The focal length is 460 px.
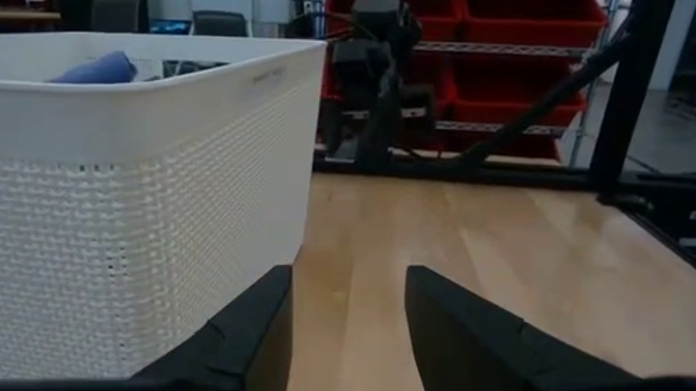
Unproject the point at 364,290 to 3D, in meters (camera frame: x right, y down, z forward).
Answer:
(0.015, 0.090, 0.429)

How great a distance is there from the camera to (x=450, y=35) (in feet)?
5.592

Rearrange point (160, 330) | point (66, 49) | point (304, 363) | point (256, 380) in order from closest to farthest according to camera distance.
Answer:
point (256, 380) < point (160, 330) < point (304, 363) < point (66, 49)

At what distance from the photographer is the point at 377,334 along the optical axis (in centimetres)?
37.2

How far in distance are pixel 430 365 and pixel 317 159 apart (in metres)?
0.679

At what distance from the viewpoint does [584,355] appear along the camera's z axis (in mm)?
67

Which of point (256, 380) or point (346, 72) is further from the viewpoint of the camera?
point (346, 72)

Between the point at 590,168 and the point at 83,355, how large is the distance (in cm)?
73.7

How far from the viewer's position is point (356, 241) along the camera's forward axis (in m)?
0.521

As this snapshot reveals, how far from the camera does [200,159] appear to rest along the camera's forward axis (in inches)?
7.71

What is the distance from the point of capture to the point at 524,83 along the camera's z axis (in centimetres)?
177.0

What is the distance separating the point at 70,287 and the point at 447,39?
1.722 meters

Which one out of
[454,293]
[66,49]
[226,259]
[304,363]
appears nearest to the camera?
[454,293]

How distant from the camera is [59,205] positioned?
155 mm

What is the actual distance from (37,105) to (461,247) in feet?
1.512

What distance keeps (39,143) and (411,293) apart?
0.431 ft

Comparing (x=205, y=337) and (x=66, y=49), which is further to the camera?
(x=66, y=49)

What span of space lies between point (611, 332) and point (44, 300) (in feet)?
1.385

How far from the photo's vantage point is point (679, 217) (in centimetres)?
74.7

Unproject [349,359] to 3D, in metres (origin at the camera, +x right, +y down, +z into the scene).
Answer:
(0.001, 0.124, 0.340)

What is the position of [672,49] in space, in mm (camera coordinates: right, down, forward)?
(3118, -1400, 4619)

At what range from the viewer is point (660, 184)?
2.404 feet

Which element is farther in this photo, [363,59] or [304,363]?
[363,59]
